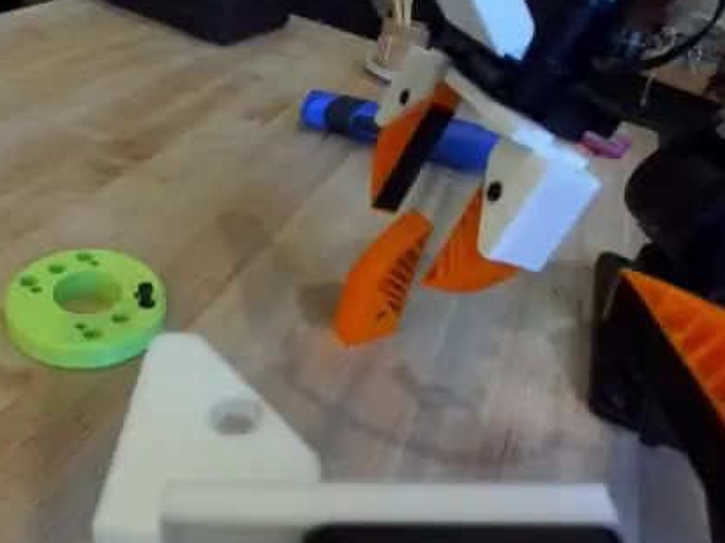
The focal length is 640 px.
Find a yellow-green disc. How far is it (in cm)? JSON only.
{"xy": [83, 297], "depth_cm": 39.7}
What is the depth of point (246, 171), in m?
0.568
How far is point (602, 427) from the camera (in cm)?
40.0
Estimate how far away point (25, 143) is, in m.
0.535
